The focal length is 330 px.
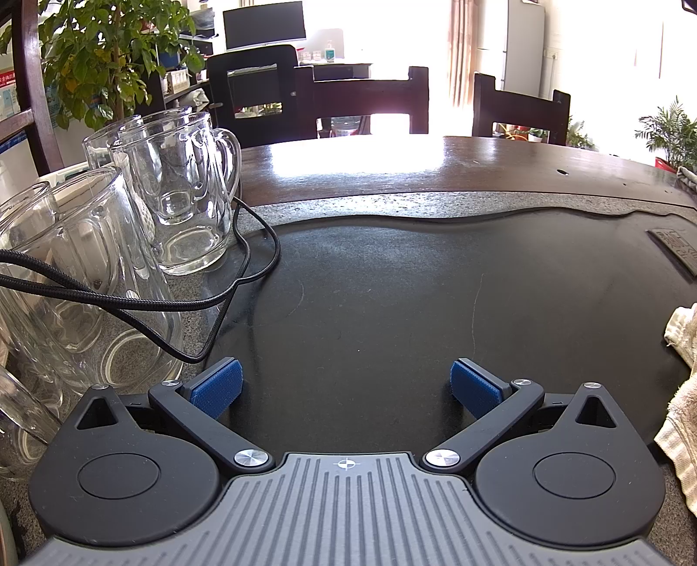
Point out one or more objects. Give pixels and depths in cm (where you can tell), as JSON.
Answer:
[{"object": "bench", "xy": [522, 165], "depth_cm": 37.8}, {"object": "towel", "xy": [681, 391]}, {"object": "glass mugs", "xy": [174, 192]}, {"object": "dark slab", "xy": [392, 304], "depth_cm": 19.1}, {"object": "black cable", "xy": [247, 263]}]

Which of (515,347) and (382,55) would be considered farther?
(382,55)

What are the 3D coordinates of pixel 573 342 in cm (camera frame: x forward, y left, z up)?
(16.0, -13.7, -3.5)

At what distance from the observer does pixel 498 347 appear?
0.16 m

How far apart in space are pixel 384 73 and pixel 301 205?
135.59 inches

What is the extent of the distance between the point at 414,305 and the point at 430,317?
13 millimetres

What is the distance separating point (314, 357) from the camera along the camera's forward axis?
16.3 centimetres

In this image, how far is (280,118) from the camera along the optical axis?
54.96 inches

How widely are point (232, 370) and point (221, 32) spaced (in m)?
2.67

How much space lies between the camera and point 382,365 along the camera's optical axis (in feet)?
0.52

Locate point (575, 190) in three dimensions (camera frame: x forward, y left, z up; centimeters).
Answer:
(32.9, -29.3, 12.2)

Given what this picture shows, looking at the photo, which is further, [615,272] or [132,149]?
[615,272]

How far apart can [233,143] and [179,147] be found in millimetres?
68

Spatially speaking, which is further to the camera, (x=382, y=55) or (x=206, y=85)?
(x=382, y=55)

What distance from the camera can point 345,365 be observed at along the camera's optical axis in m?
0.16

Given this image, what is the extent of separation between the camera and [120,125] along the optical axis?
0.801 ft

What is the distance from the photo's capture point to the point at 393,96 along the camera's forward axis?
0.81 meters

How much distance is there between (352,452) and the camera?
0.12 metres
